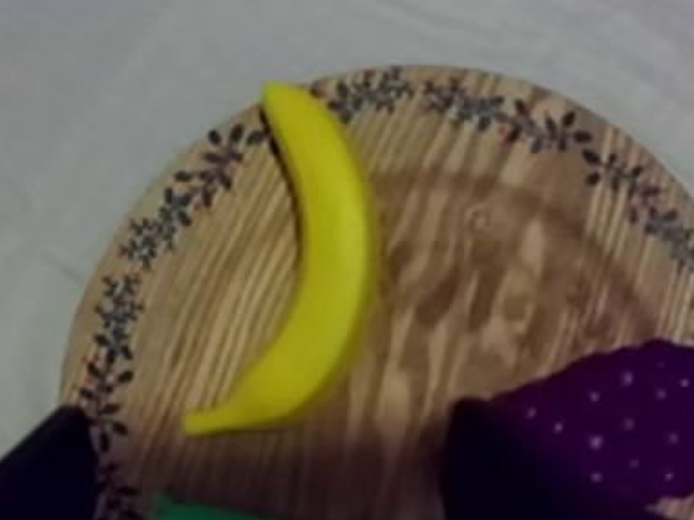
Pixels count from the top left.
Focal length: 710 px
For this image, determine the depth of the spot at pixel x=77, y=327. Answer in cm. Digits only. 30.6
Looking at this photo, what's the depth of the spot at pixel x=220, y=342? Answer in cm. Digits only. 31.0
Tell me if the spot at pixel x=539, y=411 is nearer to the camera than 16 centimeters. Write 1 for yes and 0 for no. 0
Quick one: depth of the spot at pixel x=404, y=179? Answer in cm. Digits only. 32.6
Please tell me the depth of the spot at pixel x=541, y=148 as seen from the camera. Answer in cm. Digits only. 32.2
